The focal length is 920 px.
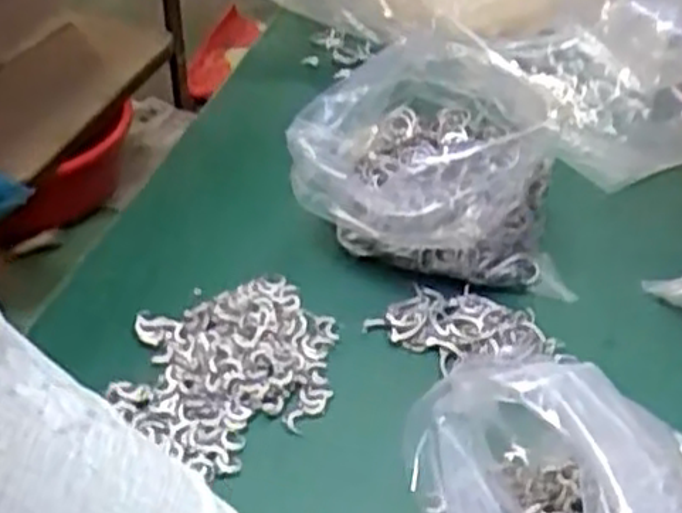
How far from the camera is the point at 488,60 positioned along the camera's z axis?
569 mm

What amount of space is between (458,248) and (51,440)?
36.1 centimetres

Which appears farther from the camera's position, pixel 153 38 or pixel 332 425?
pixel 153 38

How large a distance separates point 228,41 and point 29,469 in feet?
7.324

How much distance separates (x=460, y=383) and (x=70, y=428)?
20.0cm

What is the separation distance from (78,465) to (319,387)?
28.1 centimetres

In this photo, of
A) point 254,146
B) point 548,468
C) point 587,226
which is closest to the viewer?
point 548,468

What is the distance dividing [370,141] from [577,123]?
0.198m

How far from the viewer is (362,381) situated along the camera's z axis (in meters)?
0.508

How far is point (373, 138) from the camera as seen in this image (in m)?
0.638

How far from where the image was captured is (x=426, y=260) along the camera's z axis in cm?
56.7

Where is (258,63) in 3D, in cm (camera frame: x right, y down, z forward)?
(-6.8, -16.3, 80.0)

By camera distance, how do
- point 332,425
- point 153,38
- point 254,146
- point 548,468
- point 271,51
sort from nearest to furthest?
point 548,468, point 332,425, point 254,146, point 271,51, point 153,38

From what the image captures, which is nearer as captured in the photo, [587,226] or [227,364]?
[227,364]

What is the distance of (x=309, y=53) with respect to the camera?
2.685 feet

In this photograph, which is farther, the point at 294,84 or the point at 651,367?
the point at 294,84

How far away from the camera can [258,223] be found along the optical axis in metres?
0.733

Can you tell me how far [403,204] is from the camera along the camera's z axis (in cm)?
55.7

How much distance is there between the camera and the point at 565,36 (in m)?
0.751

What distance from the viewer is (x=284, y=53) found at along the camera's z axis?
2.699ft

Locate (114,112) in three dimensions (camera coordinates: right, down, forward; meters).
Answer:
(-0.473, -0.301, 2.009)

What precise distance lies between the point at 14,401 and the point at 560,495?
271 mm

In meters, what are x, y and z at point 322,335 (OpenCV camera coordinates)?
(-0.010, 0.045, 0.534)
